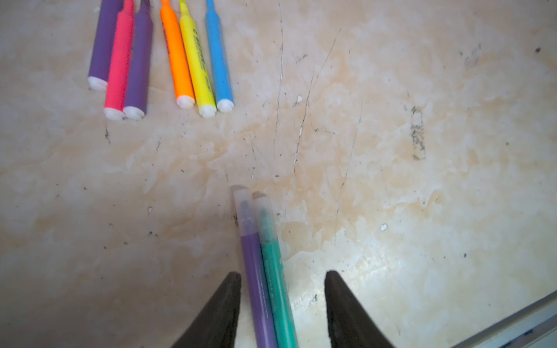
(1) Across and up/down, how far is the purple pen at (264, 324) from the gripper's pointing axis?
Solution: Left 1.3 centimeters and down 7.3 centimeters.
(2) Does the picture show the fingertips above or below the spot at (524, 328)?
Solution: Above.
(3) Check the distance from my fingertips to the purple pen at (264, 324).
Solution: 7.7 centimeters.
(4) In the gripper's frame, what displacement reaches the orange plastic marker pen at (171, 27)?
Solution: Left 10.5 centimeters, up 12.0 centimeters and forward 16.3 centimeters.
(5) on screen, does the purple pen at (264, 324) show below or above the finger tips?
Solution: Below.
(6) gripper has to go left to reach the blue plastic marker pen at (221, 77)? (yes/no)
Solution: Yes.
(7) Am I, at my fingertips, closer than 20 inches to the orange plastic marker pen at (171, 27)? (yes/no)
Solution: Yes.
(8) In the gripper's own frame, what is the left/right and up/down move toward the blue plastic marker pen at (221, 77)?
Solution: Left 5.5 centimeters and up 7.9 centimeters.
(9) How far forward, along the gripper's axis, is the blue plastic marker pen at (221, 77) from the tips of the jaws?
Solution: 13.6 centimeters.
